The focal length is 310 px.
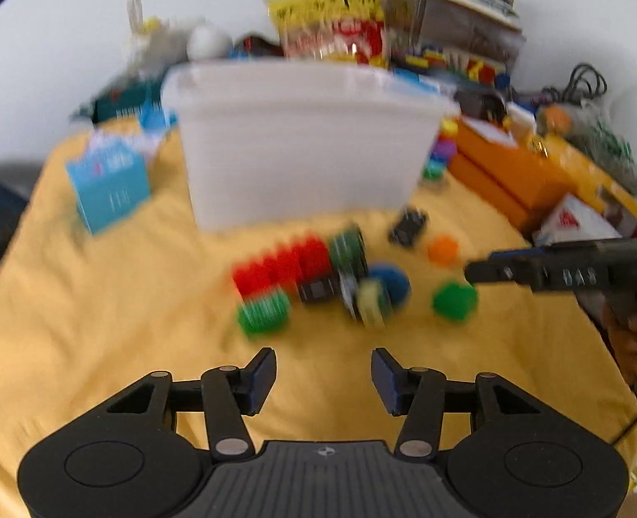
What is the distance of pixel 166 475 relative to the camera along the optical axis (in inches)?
1.76

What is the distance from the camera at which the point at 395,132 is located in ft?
0.888

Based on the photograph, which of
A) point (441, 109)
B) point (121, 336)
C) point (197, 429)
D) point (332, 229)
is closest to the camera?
point (197, 429)

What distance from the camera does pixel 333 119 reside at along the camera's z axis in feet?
0.787

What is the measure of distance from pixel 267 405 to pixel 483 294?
0.220 m

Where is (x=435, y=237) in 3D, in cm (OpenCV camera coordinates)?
(12.9, -2.6, 33.0)

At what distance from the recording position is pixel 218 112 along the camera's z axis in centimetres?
20.2

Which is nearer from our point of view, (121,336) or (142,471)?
(142,471)

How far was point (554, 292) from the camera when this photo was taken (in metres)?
0.147

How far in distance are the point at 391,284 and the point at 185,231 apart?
0.638 feet

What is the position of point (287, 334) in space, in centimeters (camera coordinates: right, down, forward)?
(-2.2, 5.4, 22.0)

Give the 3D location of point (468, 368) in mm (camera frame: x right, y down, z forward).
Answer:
(116, 82, 211)

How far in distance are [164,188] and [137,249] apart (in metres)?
0.104

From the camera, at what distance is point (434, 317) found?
0.804 ft

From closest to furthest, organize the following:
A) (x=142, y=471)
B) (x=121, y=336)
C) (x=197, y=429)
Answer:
(x=142, y=471), (x=197, y=429), (x=121, y=336)

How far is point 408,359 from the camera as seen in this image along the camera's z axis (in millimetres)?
214

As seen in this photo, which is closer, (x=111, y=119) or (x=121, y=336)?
(x=121, y=336)

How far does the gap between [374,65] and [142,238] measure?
53.3 centimetres

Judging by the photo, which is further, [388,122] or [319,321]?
[388,122]

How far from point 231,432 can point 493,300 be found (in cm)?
27.5

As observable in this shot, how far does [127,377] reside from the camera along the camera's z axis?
0.559 ft

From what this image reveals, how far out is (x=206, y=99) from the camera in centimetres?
18.5

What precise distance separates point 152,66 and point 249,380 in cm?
66.1
